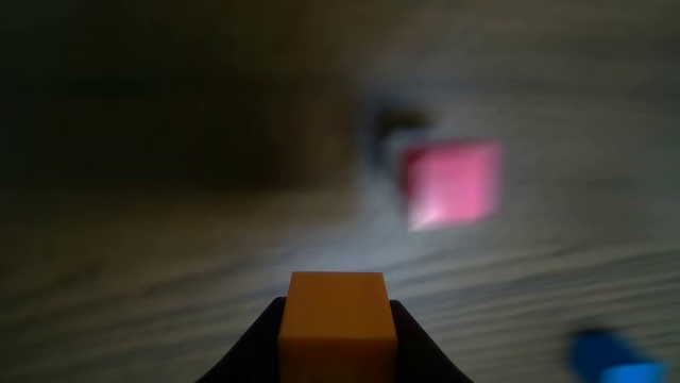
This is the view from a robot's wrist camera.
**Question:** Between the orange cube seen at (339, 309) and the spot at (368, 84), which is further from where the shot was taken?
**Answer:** the spot at (368, 84)

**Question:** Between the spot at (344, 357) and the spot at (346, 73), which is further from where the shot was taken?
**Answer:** the spot at (346, 73)

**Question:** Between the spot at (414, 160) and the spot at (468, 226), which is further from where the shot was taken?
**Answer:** the spot at (468, 226)

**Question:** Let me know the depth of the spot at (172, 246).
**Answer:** ~173mm

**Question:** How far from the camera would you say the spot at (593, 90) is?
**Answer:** ~168mm

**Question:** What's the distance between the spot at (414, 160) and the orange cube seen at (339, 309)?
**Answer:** ~62mm

